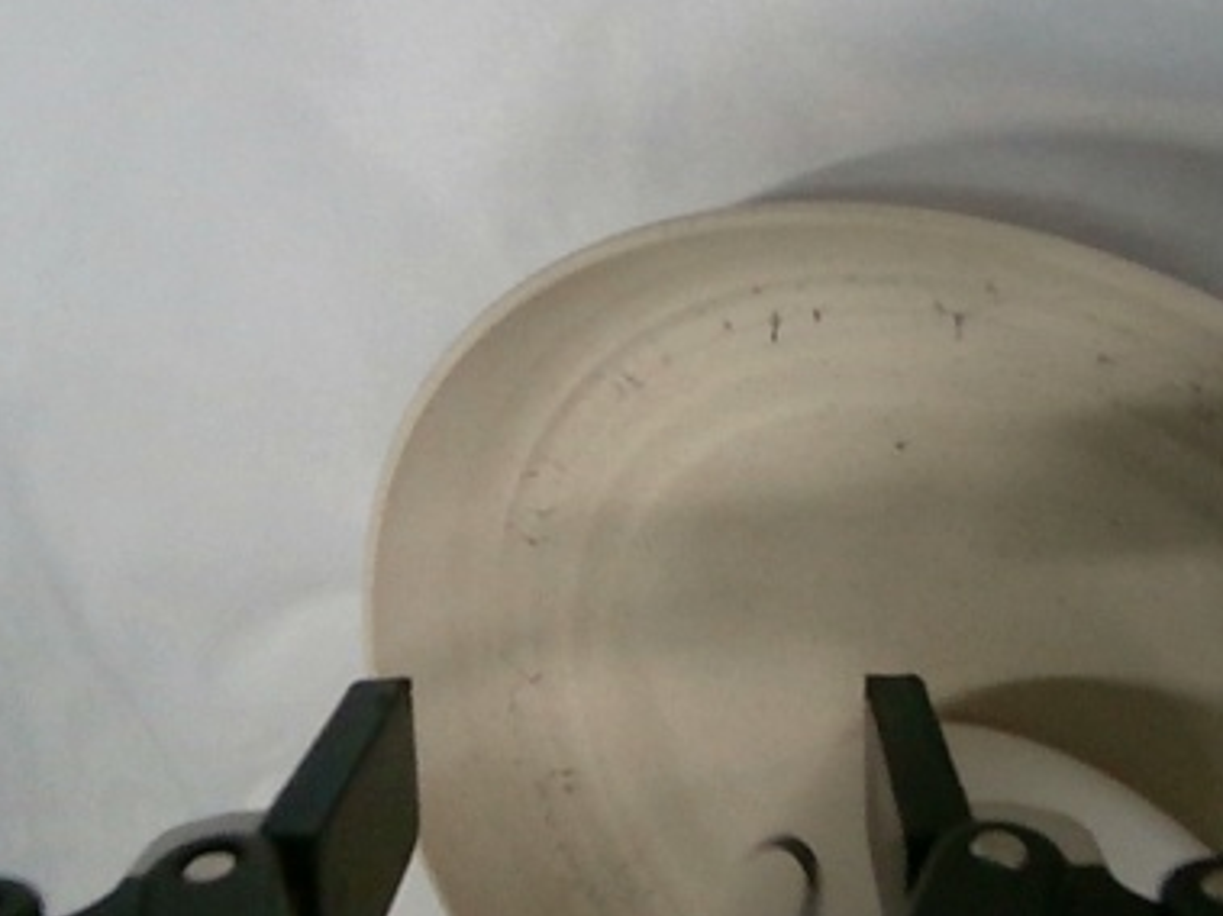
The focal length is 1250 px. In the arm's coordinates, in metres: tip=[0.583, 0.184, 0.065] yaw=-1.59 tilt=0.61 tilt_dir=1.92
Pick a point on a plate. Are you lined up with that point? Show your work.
Plate: at (969, 437)
Going straight down, the gripper lands at: (852, 527)
Error right in the image: about 0.020 m
Error up in the image: about 0.022 m
Image right, in the arm's axes = (cos(yaw), sin(yaw)) = (cos(-1.59), sin(-1.59)) = (-0.019, -1.000)
Image up, in the arm's axes = (-sin(yaw), cos(yaw)) = (1.000, -0.019)
Move = error right * image right + error up * image up = 0.020 * (-0.019, -1.000) + 0.022 * (1.000, -0.019) = (0.022, -0.020) m
Goal = tip + move = (0.583, 0.184) + (0.022, -0.020) = (0.605, 0.164) m
Length of the move = sqrt(0.022^2 + (-0.020)^2) = 0.030 m
Lined up (within 0.02 m)? 0.030 >= 0.02, so no
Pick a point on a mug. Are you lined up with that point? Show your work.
Mug: at (1047, 778)
Going straight down, the gripper lands at: (852, 527)
Error right in the image: about 0.039 m
Error up in the image: about -0.031 m
Image right, in the arm's axes = (cos(yaw), sin(yaw)) = (cos(-1.59), sin(-1.59)) = (-0.019, -1.000)
Image up, in the arm's axes = (-sin(yaw), cos(yaw)) = (1.000, -0.019)
Move = error right * image right + error up * image up = 0.039 * (-0.019, -1.000) + (-0.031) * (1.000, -0.019) = (-0.032, -0.038) m
Goal = tip + move = (0.583, 0.184) + (-0.032, -0.038) = (0.551, 0.146) m
Length of the move = sqrt((-0.032)^2 + (-0.038)^2) = 0.050 m
Lined up (within 0.02 m)? 0.050 >= 0.02, so no
